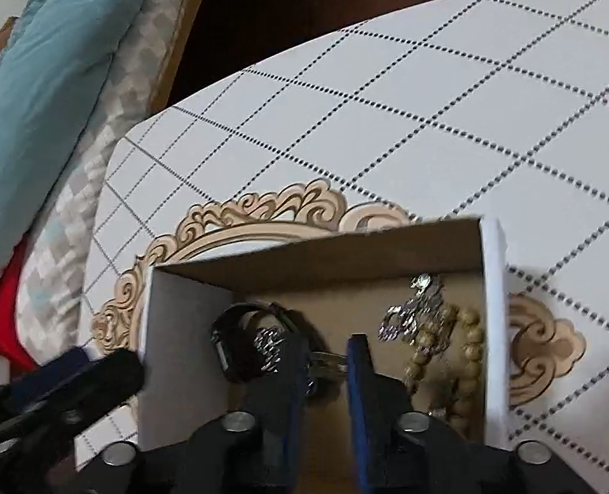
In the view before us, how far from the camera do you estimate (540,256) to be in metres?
0.163

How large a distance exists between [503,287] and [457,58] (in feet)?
0.560

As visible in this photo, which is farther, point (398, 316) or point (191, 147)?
point (191, 147)

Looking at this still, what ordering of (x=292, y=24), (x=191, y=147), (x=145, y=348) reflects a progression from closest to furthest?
(x=145, y=348) → (x=191, y=147) → (x=292, y=24)

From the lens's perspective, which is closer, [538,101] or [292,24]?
[538,101]

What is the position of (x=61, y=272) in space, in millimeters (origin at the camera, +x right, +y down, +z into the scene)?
(-300, 31, 417)

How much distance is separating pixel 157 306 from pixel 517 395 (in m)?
0.188

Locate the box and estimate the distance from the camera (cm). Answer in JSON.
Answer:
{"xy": [182, 355], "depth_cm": 21.1}

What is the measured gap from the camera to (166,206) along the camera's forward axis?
32.8 cm

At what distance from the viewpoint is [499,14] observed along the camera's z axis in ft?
0.666

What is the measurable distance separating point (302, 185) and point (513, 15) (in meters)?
0.185

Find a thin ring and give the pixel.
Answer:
(325, 366)

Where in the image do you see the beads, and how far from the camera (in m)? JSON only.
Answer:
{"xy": [461, 361], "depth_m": 0.169}

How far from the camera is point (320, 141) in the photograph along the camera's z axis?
25.3 cm

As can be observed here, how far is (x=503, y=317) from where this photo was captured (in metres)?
0.107

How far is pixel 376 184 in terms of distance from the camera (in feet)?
0.732

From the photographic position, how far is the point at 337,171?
0.240 metres

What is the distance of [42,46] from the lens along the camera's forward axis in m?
0.403

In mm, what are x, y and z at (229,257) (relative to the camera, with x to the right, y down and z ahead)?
(-34, 5, 177)

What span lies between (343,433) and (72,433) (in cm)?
13.8
